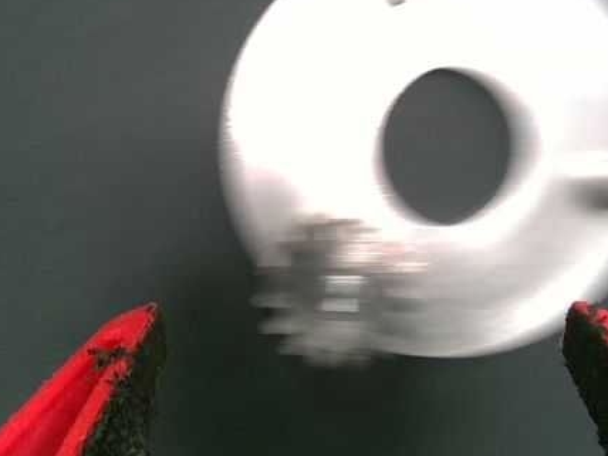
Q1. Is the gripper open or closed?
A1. The gripper is open, with its two fingers far apart.

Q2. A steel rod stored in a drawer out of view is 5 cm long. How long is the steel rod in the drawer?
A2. The steel rod is 5 cm long.

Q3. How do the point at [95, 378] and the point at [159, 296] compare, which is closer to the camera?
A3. the point at [95, 378]

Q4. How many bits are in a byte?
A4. Eight bits

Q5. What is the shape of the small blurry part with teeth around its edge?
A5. It is shaped like a small gear.

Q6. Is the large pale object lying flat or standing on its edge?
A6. It is lying flat on the dark surface.

